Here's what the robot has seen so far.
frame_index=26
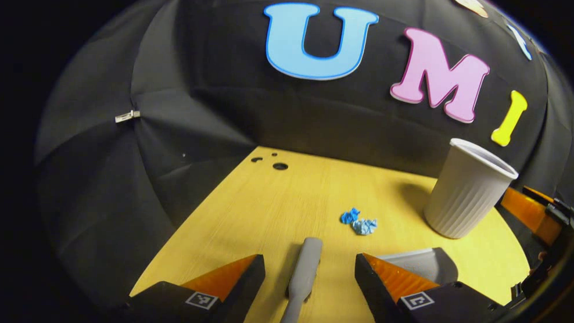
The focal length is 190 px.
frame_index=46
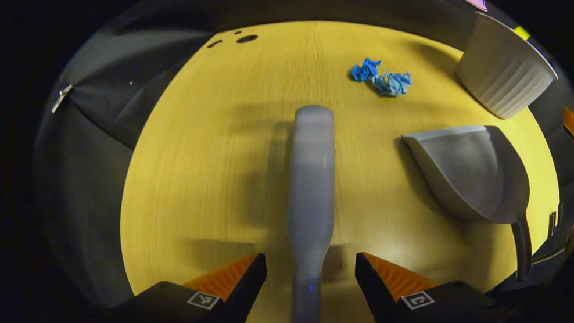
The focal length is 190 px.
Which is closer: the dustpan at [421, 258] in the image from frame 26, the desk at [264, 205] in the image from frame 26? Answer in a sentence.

The dustpan is the nearer one.

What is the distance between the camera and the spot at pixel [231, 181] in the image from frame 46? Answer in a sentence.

It's roughly 0.194 m from the lens.

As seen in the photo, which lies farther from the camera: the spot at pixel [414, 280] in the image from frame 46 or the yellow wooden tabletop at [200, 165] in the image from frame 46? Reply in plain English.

the yellow wooden tabletop at [200, 165] in the image from frame 46

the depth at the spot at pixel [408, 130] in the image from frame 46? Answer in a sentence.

The camera is 0.201 m from the spot at pixel [408, 130] in the image from frame 46.

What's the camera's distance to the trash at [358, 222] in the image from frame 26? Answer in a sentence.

It's 0.392 m away.

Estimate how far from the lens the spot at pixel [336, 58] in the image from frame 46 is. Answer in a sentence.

It's 0.279 m away.

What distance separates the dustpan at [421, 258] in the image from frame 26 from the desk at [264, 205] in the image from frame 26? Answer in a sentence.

My estimate is 0.413 m.

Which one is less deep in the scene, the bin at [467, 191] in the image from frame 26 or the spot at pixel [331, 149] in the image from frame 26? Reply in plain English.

Should be the bin at [467, 191] in the image from frame 26.

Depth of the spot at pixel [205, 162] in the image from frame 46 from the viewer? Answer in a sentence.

The camera is 0.210 m from the spot at pixel [205, 162] in the image from frame 46.

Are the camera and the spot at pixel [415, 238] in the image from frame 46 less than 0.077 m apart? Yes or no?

No

